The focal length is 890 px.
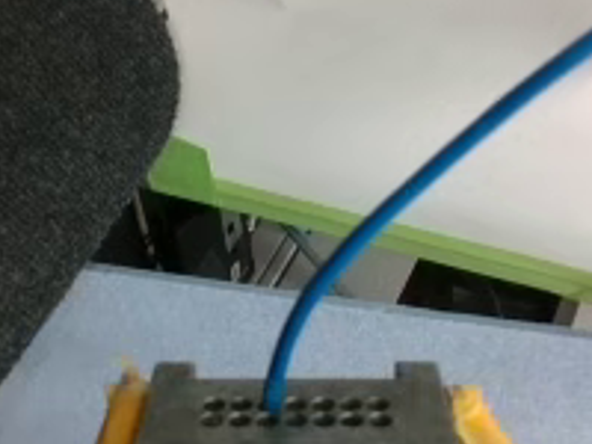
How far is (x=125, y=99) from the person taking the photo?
1.558 ft

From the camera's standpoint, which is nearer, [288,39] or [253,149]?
[288,39]

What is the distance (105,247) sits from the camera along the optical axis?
0.890 metres

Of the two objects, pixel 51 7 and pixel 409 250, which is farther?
pixel 409 250

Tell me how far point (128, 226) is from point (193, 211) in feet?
0.287

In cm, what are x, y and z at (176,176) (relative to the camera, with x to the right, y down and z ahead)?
(-7.6, -2.9, 56.9)

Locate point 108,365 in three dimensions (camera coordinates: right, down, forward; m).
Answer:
(-0.126, 0.096, 0.588)

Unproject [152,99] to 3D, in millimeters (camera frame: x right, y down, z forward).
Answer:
(-78, -66, 488)

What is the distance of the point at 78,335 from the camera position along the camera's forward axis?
576 mm

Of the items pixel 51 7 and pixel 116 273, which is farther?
pixel 116 273

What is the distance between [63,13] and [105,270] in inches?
6.07

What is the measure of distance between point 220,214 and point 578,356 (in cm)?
57.7

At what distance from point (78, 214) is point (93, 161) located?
29 millimetres

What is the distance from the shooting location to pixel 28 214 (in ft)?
1.398

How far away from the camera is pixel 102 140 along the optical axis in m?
0.461

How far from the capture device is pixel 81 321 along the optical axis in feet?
1.858

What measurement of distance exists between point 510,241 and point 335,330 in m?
0.110

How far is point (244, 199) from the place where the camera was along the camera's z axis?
0.551m

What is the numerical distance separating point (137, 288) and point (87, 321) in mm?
58

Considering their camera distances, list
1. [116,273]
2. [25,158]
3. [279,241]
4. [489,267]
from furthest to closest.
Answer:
[279,241] > [116,273] > [489,267] > [25,158]

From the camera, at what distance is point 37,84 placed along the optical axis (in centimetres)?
43.9

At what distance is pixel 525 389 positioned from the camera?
498 mm

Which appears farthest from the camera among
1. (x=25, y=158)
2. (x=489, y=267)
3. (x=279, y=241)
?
(x=279, y=241)
